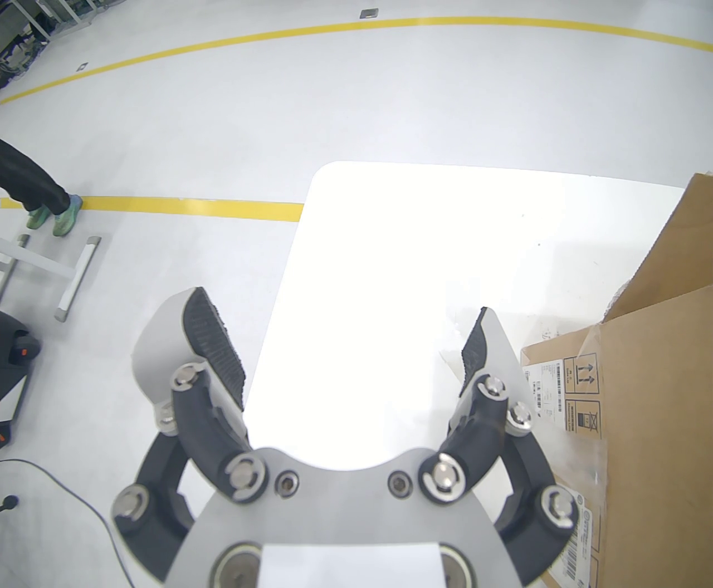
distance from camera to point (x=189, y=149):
4.9 ft
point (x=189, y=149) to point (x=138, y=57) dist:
4.7 ft
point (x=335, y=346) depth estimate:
1.3 ft
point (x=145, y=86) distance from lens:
5.8 ft
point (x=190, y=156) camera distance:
4.8 ft
